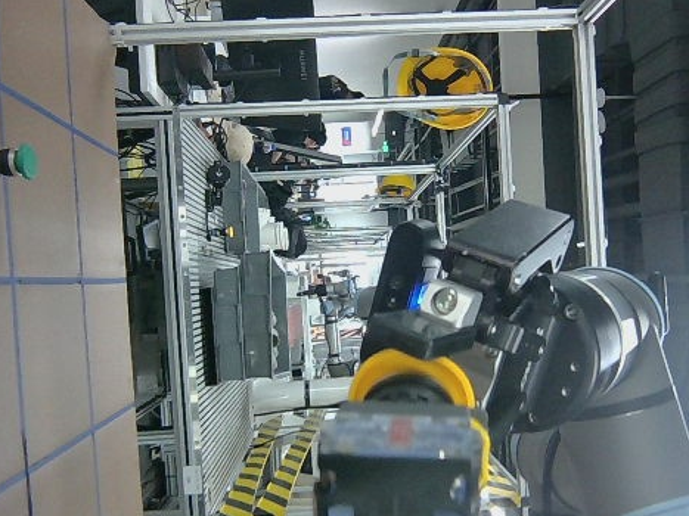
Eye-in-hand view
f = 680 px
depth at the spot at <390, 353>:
28 centimeters
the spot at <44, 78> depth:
101 centimeters
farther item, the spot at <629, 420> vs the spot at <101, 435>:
The spot at <101, 435>
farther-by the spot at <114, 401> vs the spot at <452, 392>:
92 centimeters
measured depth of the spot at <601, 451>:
41 centimeters
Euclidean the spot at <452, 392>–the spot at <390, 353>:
3 centimeters
